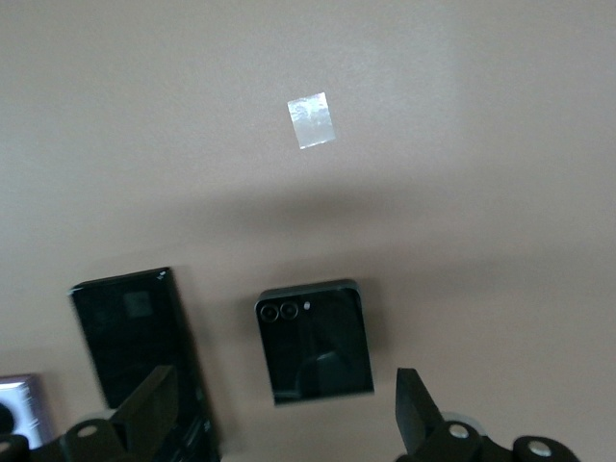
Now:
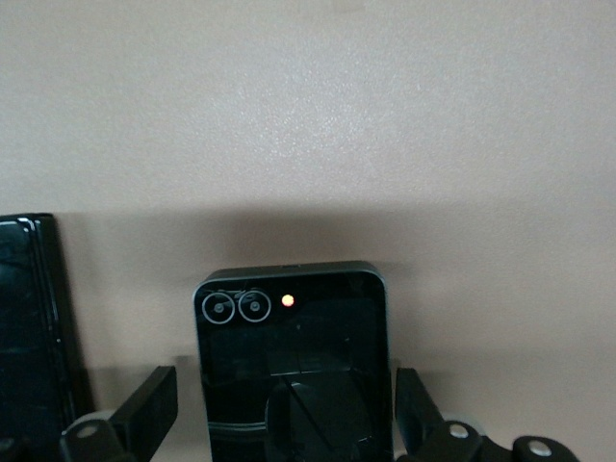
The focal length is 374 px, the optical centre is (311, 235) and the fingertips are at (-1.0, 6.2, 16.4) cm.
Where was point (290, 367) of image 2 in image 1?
[312, 347]
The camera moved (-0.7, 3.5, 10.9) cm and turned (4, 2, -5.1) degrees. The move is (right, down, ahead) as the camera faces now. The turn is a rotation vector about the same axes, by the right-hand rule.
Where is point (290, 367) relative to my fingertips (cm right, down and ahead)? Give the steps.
Match in image 1: (312, 347)
Lens distortion: small
With the camera's turn undone = (312, 347) rotated by (-4, -2, 5.1) degrees = (287, 375)
Parallax in y = 375 - 367 = 8 px, too small to triangulate
Depth by eye ≈ 13.6 cm
Right of the camera = (x - centre x) · depth / focal length = (290 - 311) · 13.6 / 374 = -0.8 cm
Down from the camera = (y - centre y) · depth / focal length = (367 - 235) · 13.6 / 374 = 4.8 cm
From the fingertips = (right, down, depth) - fingertips = (-0.8, 4.8, 13.6) - (-1.0, 6.2, 16.4) = (0.2, -1.4, -2.8) cm
Between the fingers? maybe
